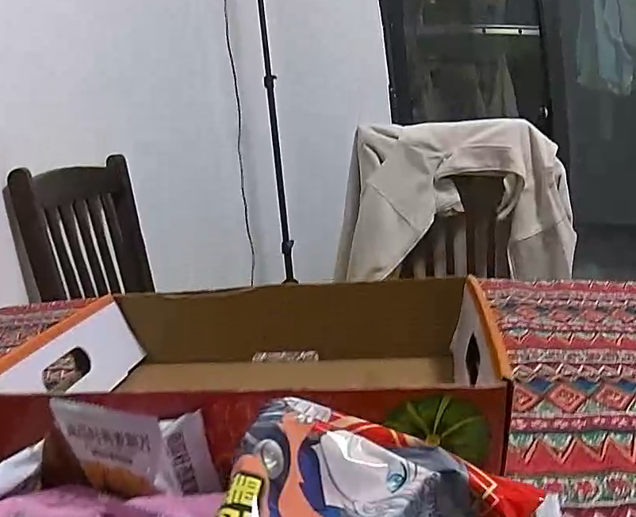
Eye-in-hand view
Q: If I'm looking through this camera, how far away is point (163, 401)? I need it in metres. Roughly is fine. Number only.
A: 0.3
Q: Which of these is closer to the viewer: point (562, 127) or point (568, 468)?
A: point (568, 468)
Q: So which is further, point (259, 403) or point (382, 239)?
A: point (382, 239)
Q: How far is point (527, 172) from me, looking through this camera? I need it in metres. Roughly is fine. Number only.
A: 1.3
